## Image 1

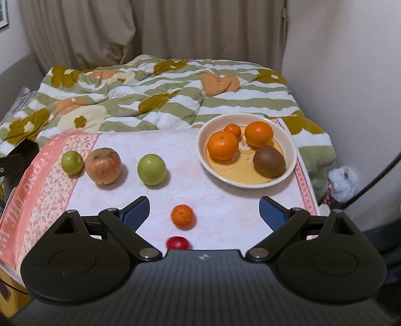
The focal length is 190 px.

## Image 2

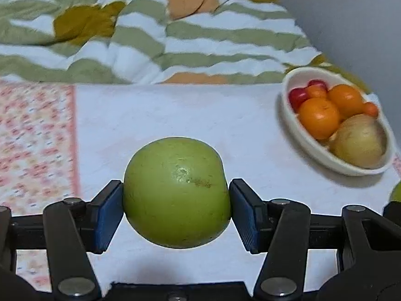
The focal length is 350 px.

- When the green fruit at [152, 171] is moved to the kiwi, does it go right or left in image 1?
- Right.
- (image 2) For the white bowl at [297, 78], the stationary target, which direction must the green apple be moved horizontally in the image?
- Right.
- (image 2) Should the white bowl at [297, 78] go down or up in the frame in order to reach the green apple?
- Down.
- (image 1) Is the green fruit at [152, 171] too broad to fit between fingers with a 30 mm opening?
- Yes.
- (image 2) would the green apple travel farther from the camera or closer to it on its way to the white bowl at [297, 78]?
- Farther.
